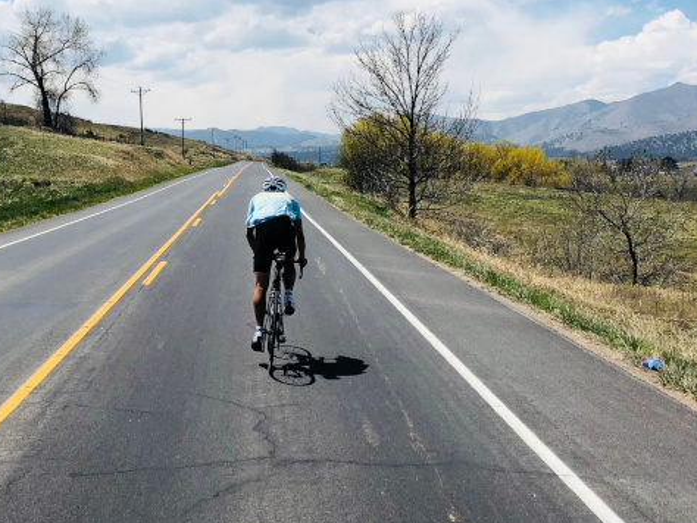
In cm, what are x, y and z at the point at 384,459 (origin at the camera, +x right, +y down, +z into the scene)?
(22, 132, 485)

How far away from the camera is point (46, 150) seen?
51850 millimetres

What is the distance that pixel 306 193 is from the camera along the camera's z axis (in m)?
41.3

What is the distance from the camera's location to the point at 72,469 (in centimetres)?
435

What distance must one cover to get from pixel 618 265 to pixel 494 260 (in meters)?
11.4

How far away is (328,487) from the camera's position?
4.39 m

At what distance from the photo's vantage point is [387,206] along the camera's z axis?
108 ft

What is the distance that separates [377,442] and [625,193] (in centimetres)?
2036

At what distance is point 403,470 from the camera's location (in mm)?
4690

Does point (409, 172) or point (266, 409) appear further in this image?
point (409, 172)

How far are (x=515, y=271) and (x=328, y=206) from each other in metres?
16.9

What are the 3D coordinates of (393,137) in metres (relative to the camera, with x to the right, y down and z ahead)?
(1.67, -4.84, 26.99)

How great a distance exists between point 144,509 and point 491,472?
2.23 metres

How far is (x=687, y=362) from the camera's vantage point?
791cm

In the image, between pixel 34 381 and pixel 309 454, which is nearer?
pixel 309 454

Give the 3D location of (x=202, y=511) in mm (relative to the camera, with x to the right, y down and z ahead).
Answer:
(-837, 1411, 3956)

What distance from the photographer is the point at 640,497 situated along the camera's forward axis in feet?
15.0

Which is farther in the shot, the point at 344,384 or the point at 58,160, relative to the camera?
the point at 58,160

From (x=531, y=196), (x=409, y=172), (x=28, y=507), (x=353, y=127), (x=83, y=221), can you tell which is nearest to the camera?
(x=28, y=507)

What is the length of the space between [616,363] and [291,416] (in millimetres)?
4046

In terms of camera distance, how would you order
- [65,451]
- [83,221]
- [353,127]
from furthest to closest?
[353,127], [83,221], [65,451]

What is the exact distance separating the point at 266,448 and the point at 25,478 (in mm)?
1599

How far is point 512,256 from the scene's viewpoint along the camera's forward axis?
87.3 feet
